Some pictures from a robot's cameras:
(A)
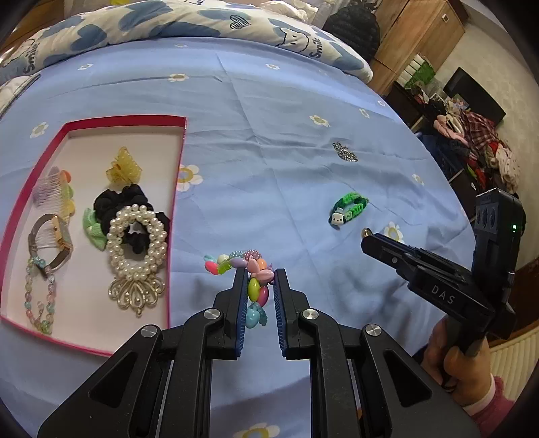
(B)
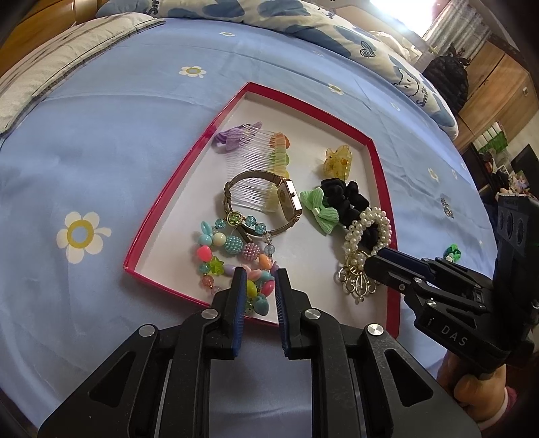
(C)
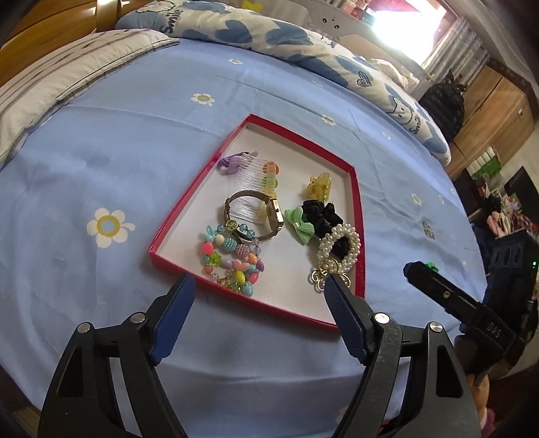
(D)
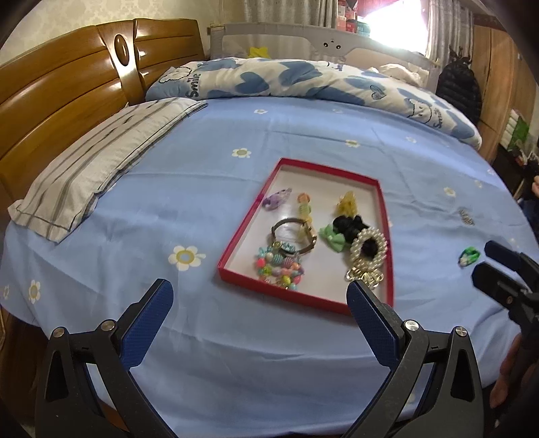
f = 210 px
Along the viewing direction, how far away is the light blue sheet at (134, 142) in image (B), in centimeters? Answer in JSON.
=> {"answer_cm": 17.5}
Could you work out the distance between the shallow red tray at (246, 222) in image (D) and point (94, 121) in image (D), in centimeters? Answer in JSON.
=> {"answer_cm": 86.1}
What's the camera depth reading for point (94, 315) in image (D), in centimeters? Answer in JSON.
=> {"answer_cm": 19.2}
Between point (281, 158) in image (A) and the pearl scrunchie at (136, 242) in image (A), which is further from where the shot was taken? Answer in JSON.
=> {"answer": "point (281, 158) in image (A)"}
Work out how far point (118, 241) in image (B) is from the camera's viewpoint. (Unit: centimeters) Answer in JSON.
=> {"answer_cm": 12.7}
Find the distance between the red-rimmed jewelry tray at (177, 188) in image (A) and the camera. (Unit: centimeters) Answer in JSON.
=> {"answer_cm": 21.8}
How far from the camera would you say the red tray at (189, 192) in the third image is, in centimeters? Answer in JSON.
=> {"answer_cm": 19.4}
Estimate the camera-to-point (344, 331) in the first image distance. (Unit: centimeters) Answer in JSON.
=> {"answer_cm": 6.9}
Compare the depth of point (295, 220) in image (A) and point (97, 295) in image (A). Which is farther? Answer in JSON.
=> {"answer": "point (295, 220) in image (A)"}
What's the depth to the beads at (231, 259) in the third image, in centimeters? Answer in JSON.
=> {"answer_cm": 19.7}
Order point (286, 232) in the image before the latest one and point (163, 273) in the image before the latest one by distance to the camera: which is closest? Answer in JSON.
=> {"answer": "point (163, 273) in the image before the latest one"}
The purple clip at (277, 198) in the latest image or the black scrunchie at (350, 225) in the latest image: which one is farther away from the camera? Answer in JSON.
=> {"answer": "purple clip"}
